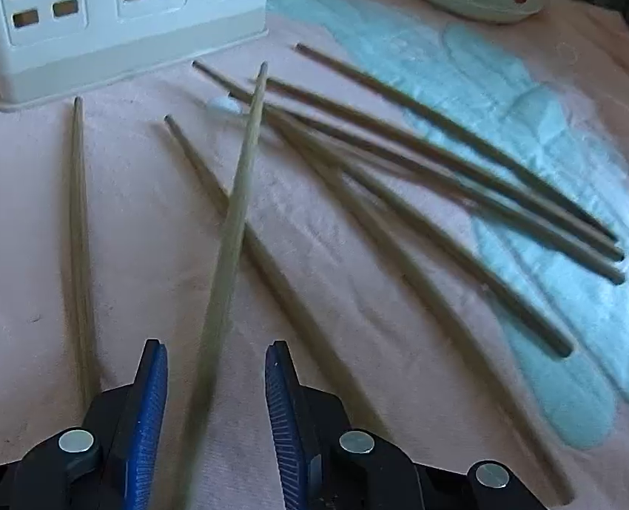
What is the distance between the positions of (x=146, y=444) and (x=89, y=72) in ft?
0.71

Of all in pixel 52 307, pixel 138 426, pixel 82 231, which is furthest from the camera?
pixel 82 231

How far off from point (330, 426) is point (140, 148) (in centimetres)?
16.4

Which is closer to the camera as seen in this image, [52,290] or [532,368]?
[52,290]

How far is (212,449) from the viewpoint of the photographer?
0.414ft

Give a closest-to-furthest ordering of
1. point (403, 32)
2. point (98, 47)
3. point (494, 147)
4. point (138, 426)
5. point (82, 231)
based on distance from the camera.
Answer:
point (138, 426), point (82, 231), point (98, 47), point (494, 147), point (403, 32)

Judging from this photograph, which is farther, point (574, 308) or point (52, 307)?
point (574, 308)

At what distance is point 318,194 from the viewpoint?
202 millimetres

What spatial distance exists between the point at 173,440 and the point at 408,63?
285 mm

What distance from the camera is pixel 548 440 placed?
0.486 feet

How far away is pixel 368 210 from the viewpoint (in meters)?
0.20

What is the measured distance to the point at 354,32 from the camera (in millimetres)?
324

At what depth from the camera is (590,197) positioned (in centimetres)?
25.1

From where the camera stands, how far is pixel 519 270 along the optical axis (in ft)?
0.65

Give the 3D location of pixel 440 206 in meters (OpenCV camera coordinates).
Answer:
(0.061, -0.022, 0.212)

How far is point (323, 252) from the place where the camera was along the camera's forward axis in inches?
7.14

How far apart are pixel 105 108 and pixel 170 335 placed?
0.461 feet

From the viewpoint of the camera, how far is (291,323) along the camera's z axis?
159 mm

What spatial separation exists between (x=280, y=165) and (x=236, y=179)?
0.02 m

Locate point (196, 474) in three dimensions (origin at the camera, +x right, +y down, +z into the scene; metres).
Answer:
(-0.032, 0.065, 0.120)

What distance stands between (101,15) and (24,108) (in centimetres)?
6.8

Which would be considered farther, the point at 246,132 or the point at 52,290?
the point at 246,132

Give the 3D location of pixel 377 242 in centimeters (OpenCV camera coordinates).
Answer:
(2.7, -0.5, 19.0)
